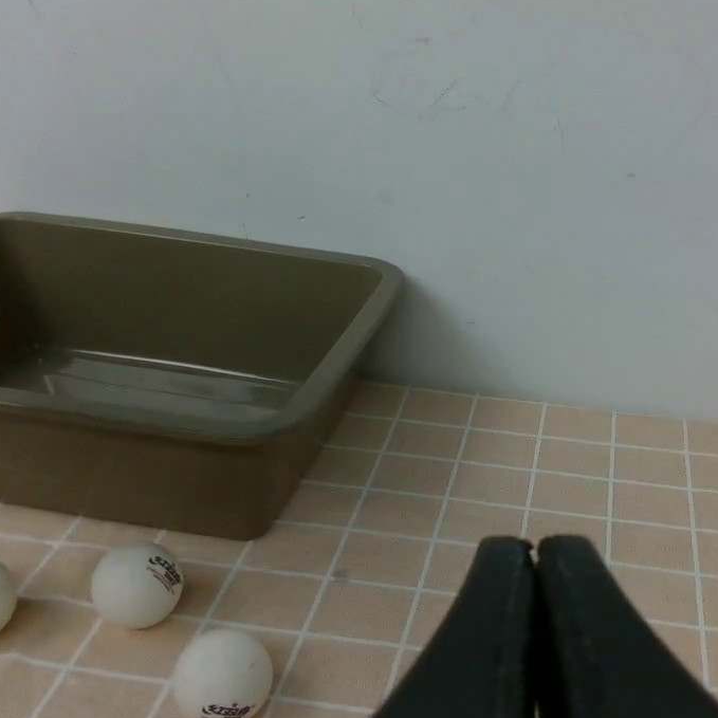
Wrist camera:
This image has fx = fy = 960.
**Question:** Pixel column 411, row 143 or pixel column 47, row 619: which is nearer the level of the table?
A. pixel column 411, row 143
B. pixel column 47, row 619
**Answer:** B.

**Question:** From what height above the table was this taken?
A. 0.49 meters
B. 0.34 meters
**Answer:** B.

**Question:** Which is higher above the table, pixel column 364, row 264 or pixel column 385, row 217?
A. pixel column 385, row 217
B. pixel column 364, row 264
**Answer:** A.

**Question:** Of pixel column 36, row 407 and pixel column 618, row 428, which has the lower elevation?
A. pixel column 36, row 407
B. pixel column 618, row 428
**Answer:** B.

